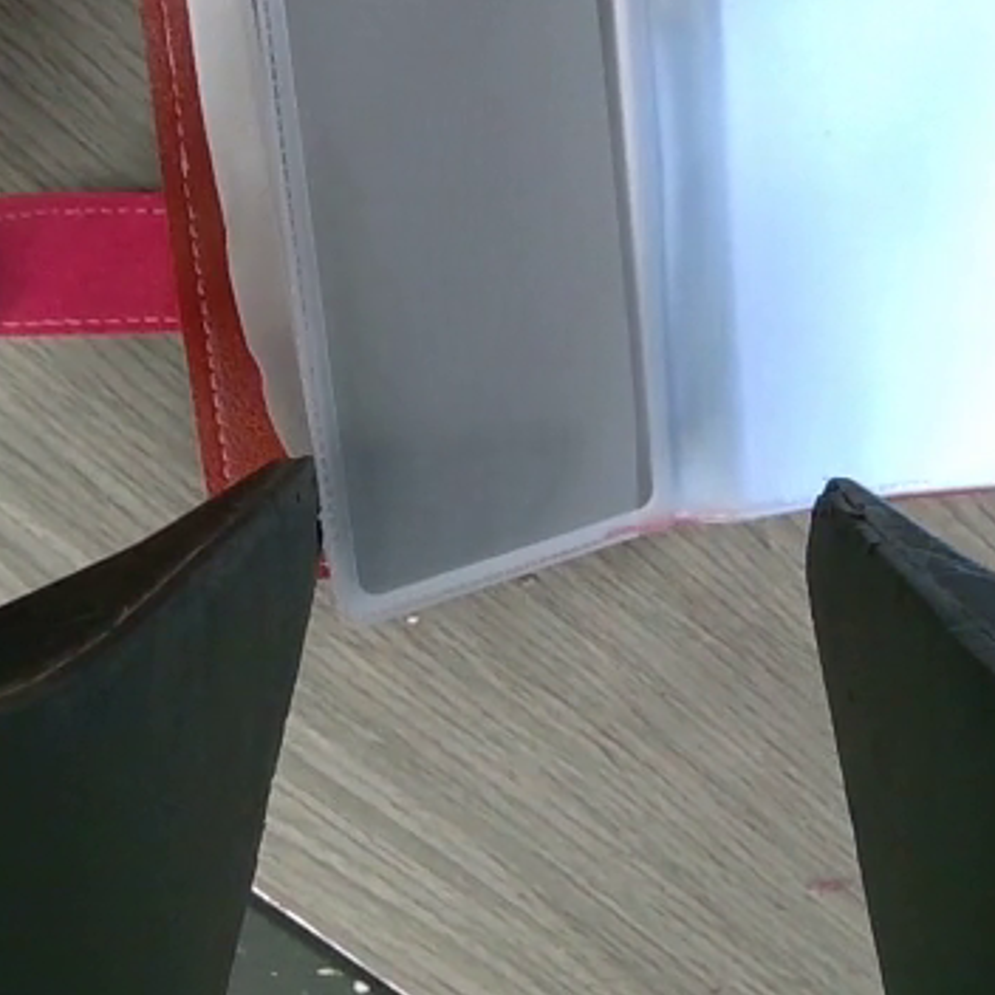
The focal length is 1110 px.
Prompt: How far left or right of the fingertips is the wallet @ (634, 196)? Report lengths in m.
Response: My estimate is 0.012 meters right.

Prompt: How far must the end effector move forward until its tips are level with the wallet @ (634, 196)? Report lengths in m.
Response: 0.052 meters ahead.

